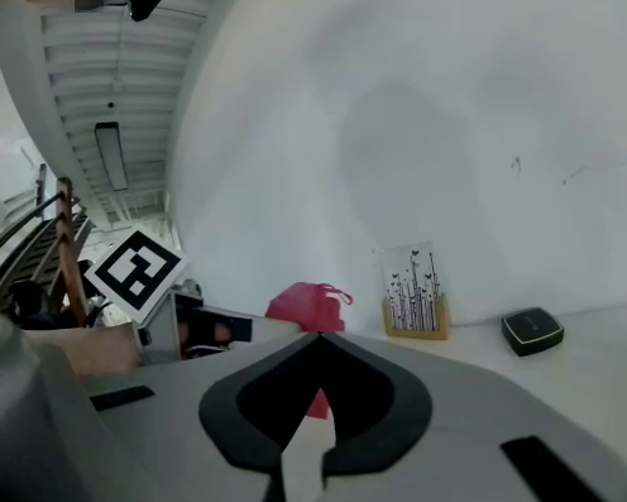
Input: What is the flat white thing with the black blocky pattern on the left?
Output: It is a square printed marker, like the ones cameras use for tracking.
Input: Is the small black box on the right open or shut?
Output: It looks shut.
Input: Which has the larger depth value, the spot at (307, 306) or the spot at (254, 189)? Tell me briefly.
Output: the spot at (254, 189)
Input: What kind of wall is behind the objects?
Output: It is a plain white wall with a few small dark marks on it.
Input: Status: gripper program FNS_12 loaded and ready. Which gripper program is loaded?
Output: FNS_12
